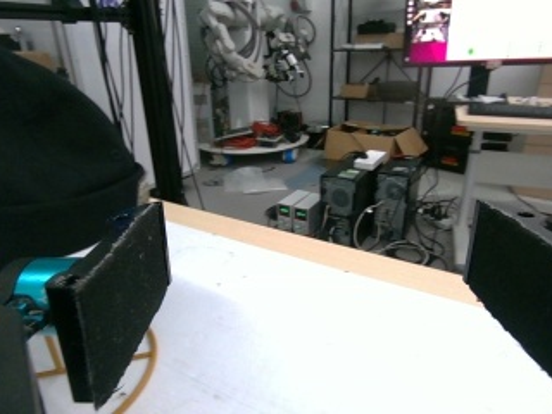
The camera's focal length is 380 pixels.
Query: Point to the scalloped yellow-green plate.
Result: can't see any scalloped yellow-green plate
Query: Is the beanie located at x=7, y=156 nearer to the point the photo was taken from than the spot at pixel x=157, y=147?
Result: yes
